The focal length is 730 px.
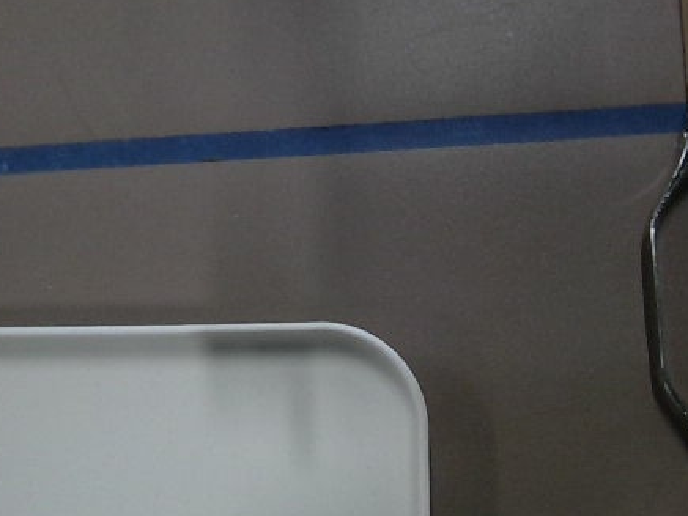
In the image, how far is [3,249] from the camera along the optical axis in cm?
27.7

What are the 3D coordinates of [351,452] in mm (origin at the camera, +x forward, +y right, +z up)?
(245, 3, -66)

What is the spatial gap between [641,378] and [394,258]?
0.302 ft

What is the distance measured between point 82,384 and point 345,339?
0.096 metres

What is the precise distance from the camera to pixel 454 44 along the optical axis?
0.255 metres

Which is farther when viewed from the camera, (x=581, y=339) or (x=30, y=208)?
(x=30, y=208)

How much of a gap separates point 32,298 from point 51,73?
0.083 m

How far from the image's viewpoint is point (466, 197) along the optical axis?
0.249 m

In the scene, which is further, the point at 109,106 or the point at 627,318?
the point at 109,106

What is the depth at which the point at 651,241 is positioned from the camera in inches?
9.25

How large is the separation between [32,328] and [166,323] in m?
0.050

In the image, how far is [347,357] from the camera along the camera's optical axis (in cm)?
24.9

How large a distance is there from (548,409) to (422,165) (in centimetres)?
9.4

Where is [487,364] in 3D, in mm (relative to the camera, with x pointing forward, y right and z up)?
(241, 48, -36)

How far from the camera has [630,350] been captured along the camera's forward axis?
0.233 m

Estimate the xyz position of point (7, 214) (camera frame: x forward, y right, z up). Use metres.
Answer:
(0.278, -0.122, 0.015)

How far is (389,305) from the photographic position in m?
0.250

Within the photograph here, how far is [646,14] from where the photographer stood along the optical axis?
244 millimetres

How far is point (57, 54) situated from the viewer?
281 millimetres

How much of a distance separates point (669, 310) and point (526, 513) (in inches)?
3.25

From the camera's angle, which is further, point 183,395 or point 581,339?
point 183,395
